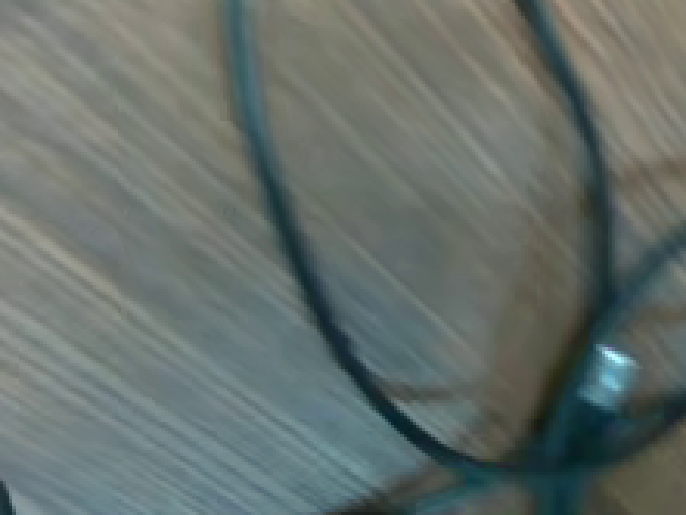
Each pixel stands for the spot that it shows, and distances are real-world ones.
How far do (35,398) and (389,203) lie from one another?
7.2 cm

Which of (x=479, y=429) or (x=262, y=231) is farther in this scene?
(x=479, y=429)

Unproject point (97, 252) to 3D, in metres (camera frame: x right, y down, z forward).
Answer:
(-0.041, -0.001, 0.184)

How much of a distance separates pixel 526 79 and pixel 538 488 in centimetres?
9.8

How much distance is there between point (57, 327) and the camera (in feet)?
0.613

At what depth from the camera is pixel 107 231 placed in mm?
183

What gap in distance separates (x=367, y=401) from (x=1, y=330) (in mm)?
71

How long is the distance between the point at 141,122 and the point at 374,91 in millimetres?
42

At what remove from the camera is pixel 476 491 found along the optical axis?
23.1 centimetres

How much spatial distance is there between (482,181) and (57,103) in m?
0.081

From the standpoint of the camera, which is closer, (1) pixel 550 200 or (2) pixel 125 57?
(2) pixel 125 57

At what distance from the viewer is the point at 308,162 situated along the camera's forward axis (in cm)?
19.1

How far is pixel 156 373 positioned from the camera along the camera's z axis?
196 mm

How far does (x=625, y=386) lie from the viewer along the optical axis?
235 millimetres

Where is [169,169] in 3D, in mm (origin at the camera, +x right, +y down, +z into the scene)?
(-29, -16, 183)

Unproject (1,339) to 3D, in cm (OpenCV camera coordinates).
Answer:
(-5.7, 1.4, 18.4)

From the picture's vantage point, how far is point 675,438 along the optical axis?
247 millimetres

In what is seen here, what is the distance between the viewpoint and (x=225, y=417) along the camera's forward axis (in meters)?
0.203

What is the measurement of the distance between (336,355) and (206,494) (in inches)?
1.45

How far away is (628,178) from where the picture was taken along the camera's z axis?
0.706 ft
